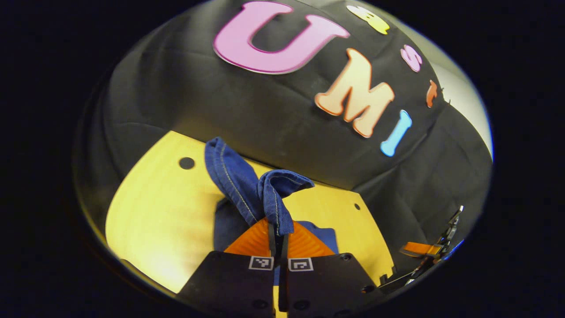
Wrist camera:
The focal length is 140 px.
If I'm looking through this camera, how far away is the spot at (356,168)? Approximately 579 millimeters.
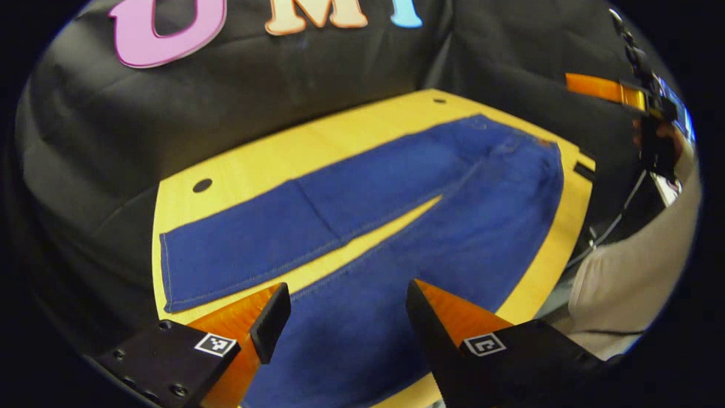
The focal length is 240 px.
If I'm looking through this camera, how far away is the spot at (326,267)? Approximately 305 millimeters.
